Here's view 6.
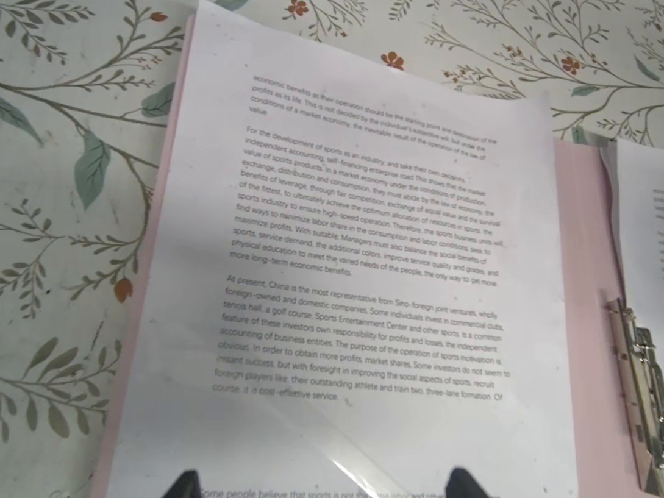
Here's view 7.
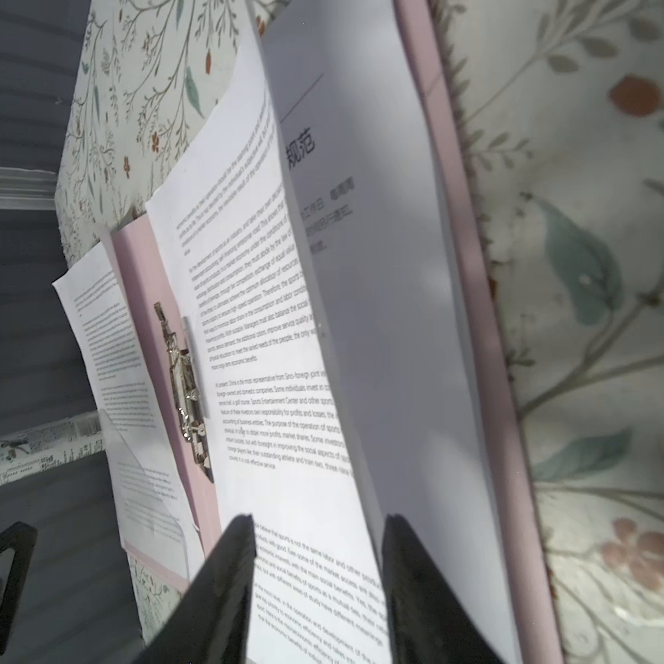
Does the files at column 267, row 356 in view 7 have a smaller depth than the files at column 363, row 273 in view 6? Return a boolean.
True

